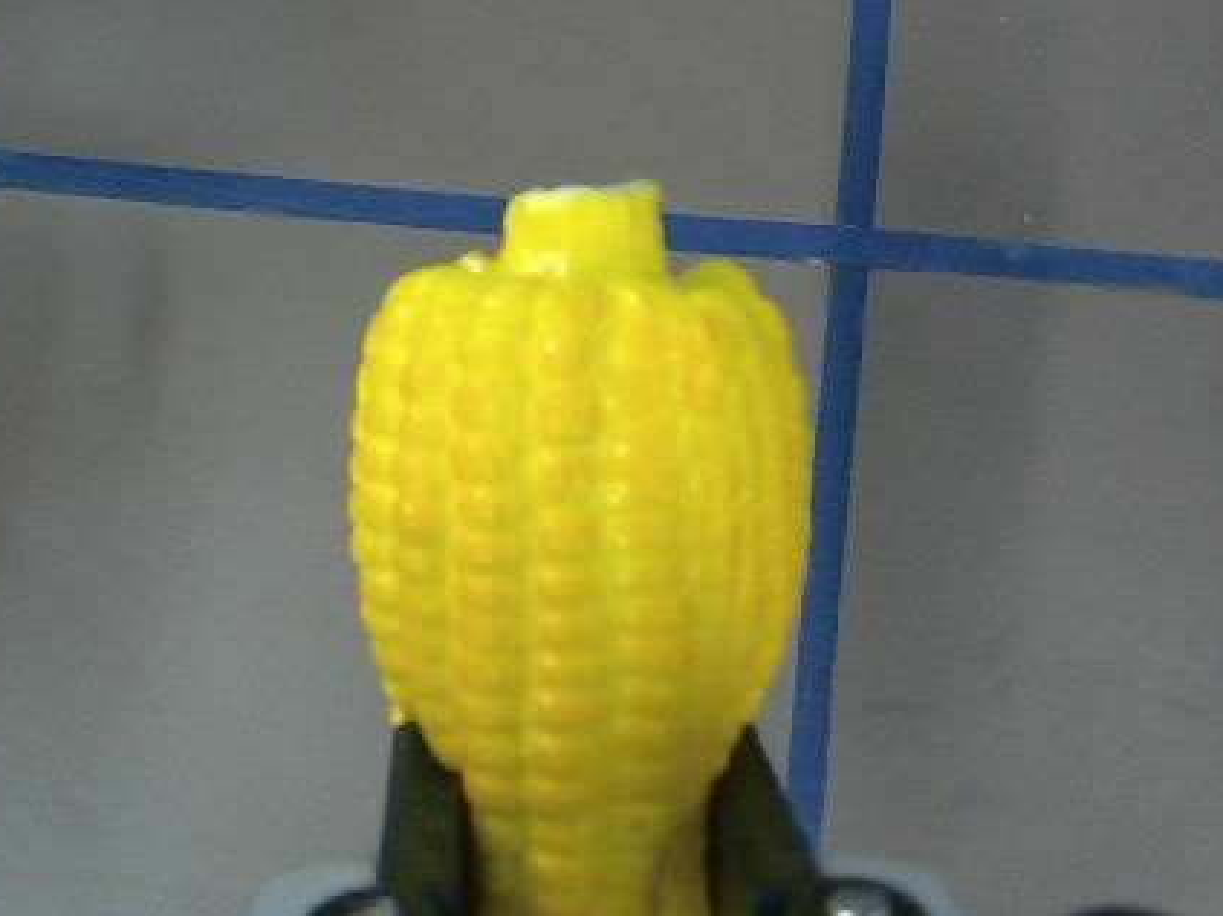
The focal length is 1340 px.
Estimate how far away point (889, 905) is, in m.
0.116
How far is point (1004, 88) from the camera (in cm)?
35.2
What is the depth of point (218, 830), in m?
0.344
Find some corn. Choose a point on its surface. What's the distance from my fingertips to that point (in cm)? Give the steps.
Where the fingertips would meet: at (574, 805), depth: about 16.0 cm
Corn: at (579, 420), depth: about 12.6 cm
Ahead = object depth - fingertip depth = 12.6 - 16.0 = -3.4 cm
Right of the fingertips: about -0.2 cm
Down from the fingertips: about -4.9 cm
Distance = sqrt(ahead^2 + right^2 + down^2) = sqrt((-3.4)^2 + (-0.2)^2 + (-4.9)^2) = 6.0 cm
